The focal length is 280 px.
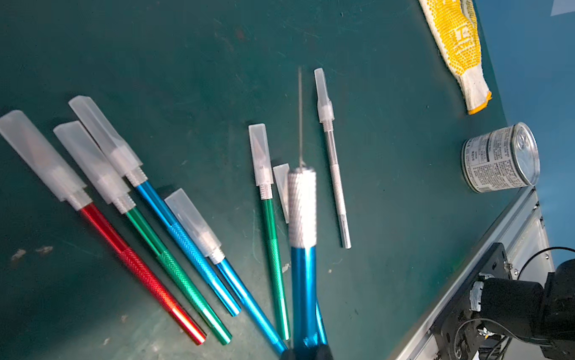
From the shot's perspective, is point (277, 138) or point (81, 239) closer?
point (81, 239)

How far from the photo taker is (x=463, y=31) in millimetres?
375

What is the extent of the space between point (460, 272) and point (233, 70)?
332 mm

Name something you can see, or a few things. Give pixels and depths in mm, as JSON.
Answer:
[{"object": "blue carving knife", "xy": [302, 276], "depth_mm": 84}, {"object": "tin can", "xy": [502, 159], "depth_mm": 325}, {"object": "yellow dotted glove", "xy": [450, 25], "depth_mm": 365}]

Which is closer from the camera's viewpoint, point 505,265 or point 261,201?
point 261,201

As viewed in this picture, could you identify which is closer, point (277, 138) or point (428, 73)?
point (277, 138)

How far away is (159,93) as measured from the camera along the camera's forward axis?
17.3 cm

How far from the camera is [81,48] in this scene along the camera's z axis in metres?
0.156

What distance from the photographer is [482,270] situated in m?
0.346

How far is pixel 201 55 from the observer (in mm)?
189

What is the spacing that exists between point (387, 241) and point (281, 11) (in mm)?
209

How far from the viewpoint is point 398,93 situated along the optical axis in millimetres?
299

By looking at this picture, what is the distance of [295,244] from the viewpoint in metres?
0.084

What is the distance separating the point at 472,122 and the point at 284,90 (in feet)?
1.029

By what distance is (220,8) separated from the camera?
199 millimetres

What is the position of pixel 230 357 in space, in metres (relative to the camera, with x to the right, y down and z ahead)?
(-0.035, 0.104, 0.179)

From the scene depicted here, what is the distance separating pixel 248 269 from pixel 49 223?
0.107 m

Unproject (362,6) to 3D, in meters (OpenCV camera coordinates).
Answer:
(0.076, -0.160, 0.281)
